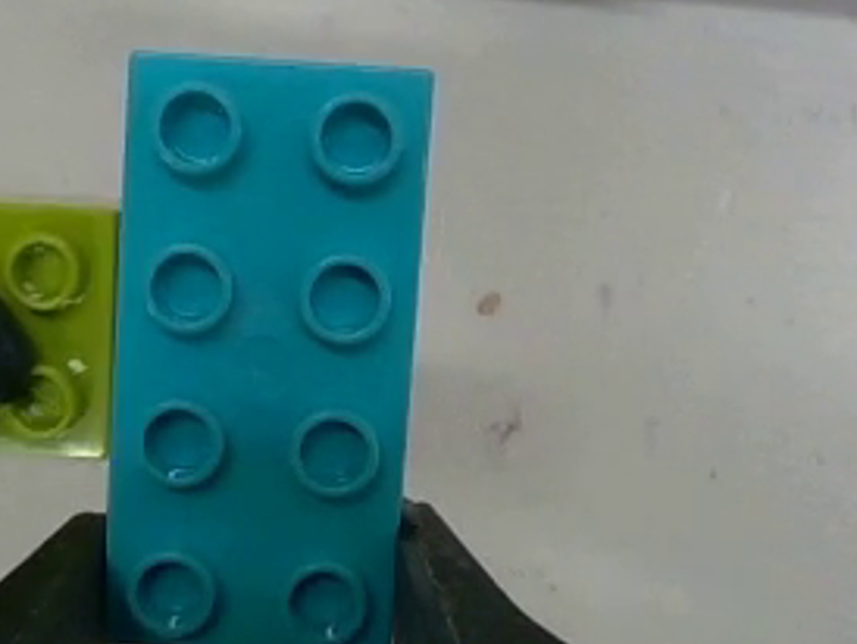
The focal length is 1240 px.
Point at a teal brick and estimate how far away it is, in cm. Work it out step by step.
Position in the image: (258, 351)
Endpoints: (116, 347), (412, 367)
Size in the image = √((412 − 116)² + (367 − 347)²) = 297 px
Real size ≈ 3.0 cm
Distance = focal length × real size / size in the image = 1240 × 3.0 / 297 = 12.5 cm
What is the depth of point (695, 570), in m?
0.24
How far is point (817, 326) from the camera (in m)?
0.23
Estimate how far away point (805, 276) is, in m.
0.23
